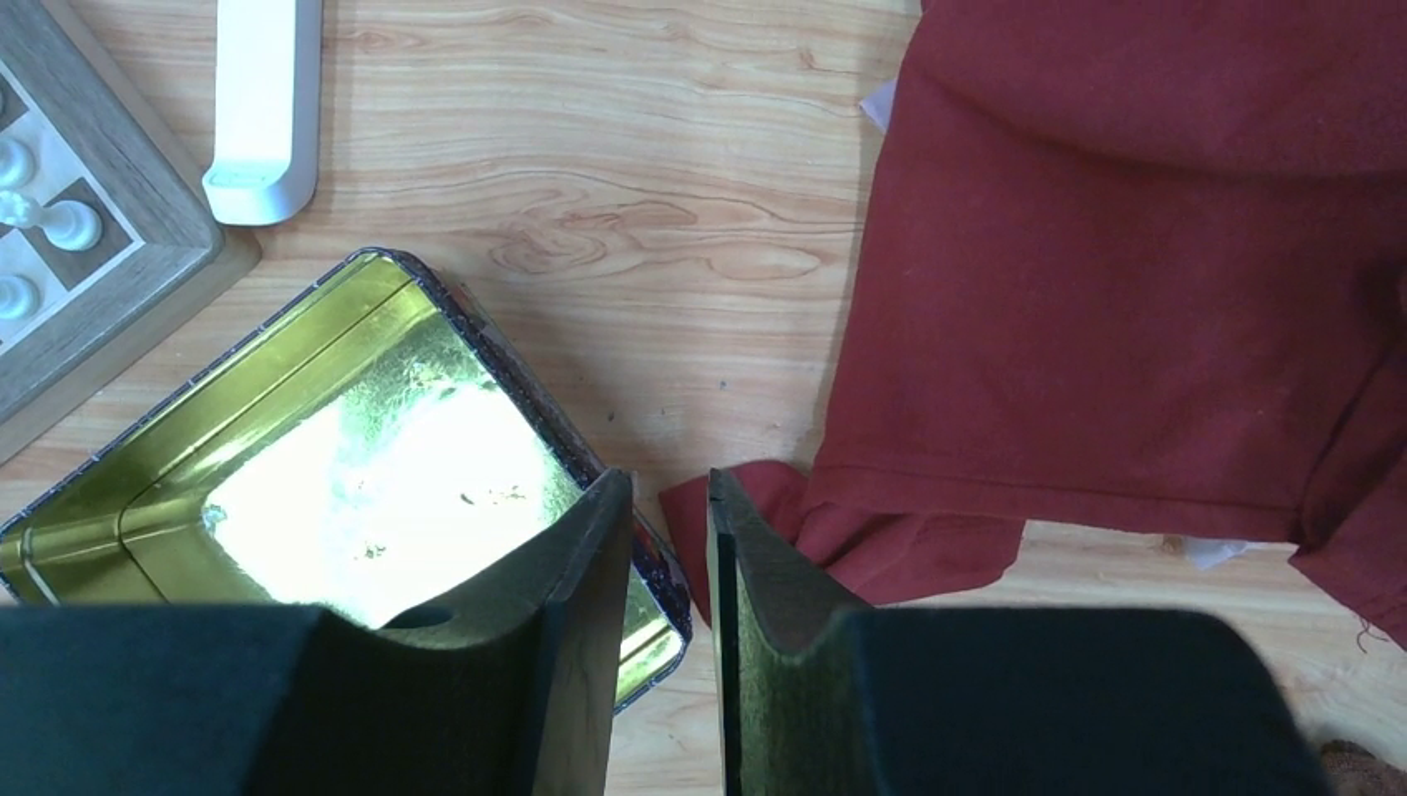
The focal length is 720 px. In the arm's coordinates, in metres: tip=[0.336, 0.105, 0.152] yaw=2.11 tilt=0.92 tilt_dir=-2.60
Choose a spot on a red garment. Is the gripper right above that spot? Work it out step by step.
Red garment: at (1125, 352)
Spot straight below the gripper: (687, 461)
Gap right in the image ≈ 0.132 m
Gap up in the image ≈ 0.034 m
Image right, in the arm's axes = (cos(yaw), sin(yaw)) = (cos(2.11), sin(2.11)) = (-0.513, 0.858)
Image up, in the arm's axes = (-sin(yaw), cos(yaw)) = (-0.858, -0.513)
Move = gap right * image right + gap up * image up = 0.132 * (-0.513, 0.858) + 0.034 * (-0.858, -0.513) = (-0.097, 0.096) m
Target = tip + move = (0.336, 0.105) + (-0.097, 0.096) = (0.239, 0.201) m
Distance to move = sqrt((-0.097)^2 + 0.096^2) = 0.136 m
Lined up (within 0.02 m)? 0.136 >= 0.02, so no
